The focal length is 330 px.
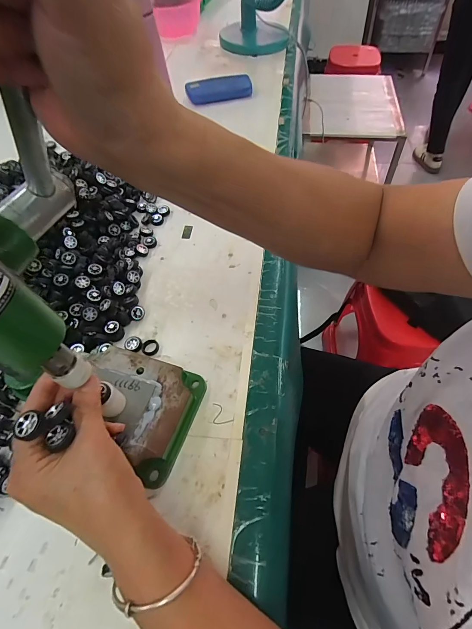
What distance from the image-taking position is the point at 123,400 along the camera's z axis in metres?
0.345

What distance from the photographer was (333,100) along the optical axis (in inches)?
49.27

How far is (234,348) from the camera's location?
0.411 meters

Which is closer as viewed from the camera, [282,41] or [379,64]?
[282,41]

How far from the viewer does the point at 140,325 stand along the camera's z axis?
438 millimetres

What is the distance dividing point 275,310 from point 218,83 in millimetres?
600

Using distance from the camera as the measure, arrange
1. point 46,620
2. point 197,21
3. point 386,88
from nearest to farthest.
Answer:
point 46,620 < point 197,21 < point 386,88

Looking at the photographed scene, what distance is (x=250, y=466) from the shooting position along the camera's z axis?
13.47 inches

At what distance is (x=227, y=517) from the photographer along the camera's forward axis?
0.317m

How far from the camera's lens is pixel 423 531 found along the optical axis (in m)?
0.223

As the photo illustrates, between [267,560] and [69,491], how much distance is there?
0.595 ft

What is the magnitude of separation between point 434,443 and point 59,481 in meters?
0.264

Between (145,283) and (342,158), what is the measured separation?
155.0cm

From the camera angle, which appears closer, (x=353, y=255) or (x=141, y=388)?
(x=353, y=255)

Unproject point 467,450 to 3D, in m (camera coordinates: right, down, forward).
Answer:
(0.150, 0.087, 0.203)

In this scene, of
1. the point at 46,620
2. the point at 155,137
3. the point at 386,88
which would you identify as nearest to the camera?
the point at 155,137

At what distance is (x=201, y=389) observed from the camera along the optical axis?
38.5 centimetres

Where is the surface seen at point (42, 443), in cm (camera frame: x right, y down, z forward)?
(-13.5, 9.0, 25.4)

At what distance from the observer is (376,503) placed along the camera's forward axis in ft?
1.067

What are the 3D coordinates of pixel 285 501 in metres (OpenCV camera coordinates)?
(0.052, 0.185, 0.334)

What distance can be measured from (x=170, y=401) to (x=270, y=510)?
0.143 m

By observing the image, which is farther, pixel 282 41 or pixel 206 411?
pixel 282 41

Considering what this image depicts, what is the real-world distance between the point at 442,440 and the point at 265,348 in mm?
217
